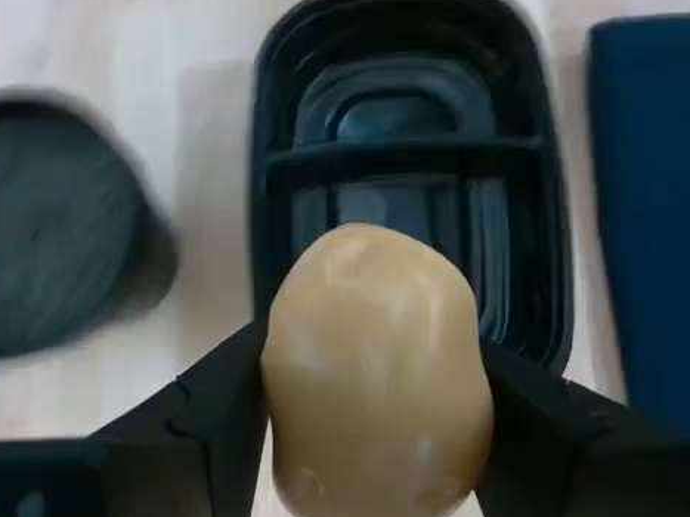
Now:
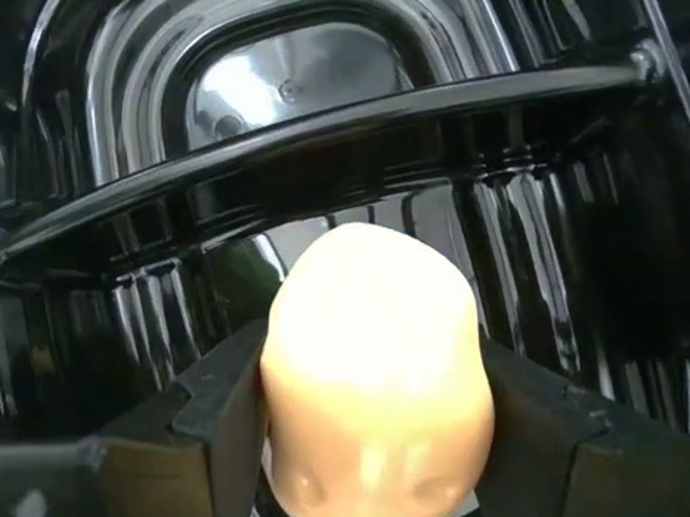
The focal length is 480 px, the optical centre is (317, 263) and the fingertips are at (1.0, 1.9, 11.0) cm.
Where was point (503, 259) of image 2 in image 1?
[475, 217]
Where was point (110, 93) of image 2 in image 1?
[309, 106]
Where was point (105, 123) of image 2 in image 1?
[304, 117]
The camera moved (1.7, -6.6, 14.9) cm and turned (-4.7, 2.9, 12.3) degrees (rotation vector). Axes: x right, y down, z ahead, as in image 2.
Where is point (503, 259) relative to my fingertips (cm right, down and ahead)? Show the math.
In image 1: (475, 217)
Lens distortion: small
With the camera's turn undone = (475, 217) rotated by (4.7, -2.9, -12.3) degrees = (433, 148)
Shift in y = 148 - 259 = -111 px
Pixels from centre = 148 - 263 = -115 px
Depth = (focal length · move down - pixels from centre · move ahead) / shift = (480 · (-6.6) - (-115) · 14.9) / (-111) = (-3168 - (-1713.5)) / (-111) = -1454.5 / (-111) = 13.1 cm
Right of the camera = (x - centre x) · depth / focal length = (503 - 317) · 13.1 / 480 = 5.1 cm
Down from the camera = (y - centre y) · depth / focal length = (259 - 263) · 13.1 / 480 = -0.1 cm
Offset = (right, down, depth) - fingertips = (5.1, -0.1, 13.1) - (1.0, 1.9, 11.0) = (4.1, -2.0, 2.1) cm
Would the fingertips close on that exact spot? no
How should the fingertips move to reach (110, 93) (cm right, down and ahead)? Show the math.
In image 1: (309, 106)
Lens distortion: small
With the camera's turn undone = (309, 106) rotated by (4.7, -2.9, -12.3) degrees = (245, 69)
Shift in x = 245 - 110 = 135 px
Pixels from centre = 245 - 317 = -72 px
Depth = (focal length · move right - pixels from centre · move ahead) / shift = (480 · 1.7 - (-72) · 14.9) / 135 = (816 - (-1072.8)) / 135 = 1888.8 / 135 = 14.0 cm
Right of the camera = (x - centre x) · depth / focal length = (110 - 317) · 14.0 / 480 = -6.0 cm
Down from the camera = (y - centre y) · depth / focal length = (93 - 263) · 14.0 / 480 = -5.0 cm
Offset = (right, down, depth) - fingertips = (-6.0, -5.0, 14.0) - (1.0, 1.9, 11.0) = (-7.0, -6.9, 3.0) cm
Would the fingertips close on that exact spot? no
